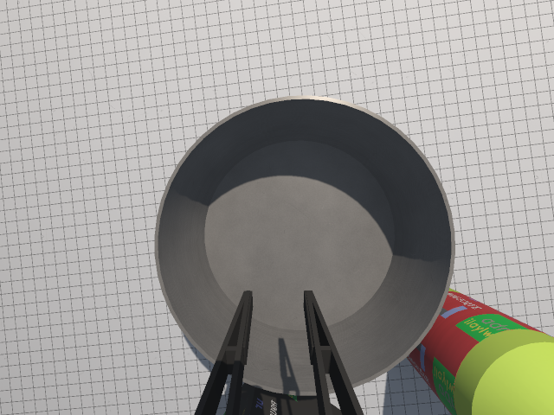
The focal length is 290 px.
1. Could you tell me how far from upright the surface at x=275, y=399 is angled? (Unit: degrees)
0
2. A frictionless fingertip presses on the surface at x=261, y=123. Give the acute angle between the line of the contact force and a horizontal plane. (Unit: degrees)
5
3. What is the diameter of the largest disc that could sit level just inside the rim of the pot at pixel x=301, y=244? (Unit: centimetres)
14.7
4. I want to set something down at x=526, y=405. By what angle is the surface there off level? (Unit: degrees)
57
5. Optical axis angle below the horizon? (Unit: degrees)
87
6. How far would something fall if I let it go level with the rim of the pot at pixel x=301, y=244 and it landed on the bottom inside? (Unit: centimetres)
5.8
